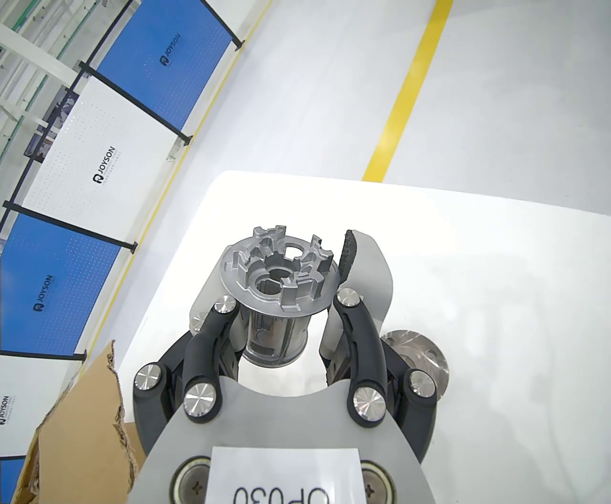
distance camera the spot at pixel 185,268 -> approx. 0.45 meters
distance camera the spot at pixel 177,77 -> approx. 2.35 meters
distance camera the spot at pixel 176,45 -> approx. 2.27 meters
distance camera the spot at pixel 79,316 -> approx. 2.32 meters
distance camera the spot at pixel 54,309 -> approx. 2.17 meters
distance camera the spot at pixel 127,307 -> approx. 2.12 meters
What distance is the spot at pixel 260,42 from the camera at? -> approx. 2.39 meters
